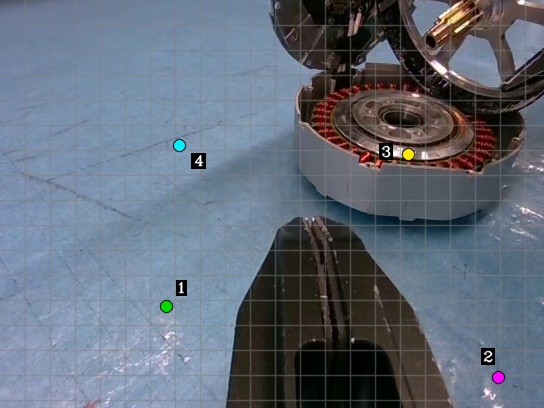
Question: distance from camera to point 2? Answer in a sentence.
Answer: I'd estimate 0.107 meters.

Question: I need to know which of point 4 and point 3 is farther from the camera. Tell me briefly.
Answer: Looks like point 4.

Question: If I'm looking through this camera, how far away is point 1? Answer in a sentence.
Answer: The camera is 0.127 meters from point 1.

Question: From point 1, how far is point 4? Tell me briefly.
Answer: Estimated: 0.097 meters.

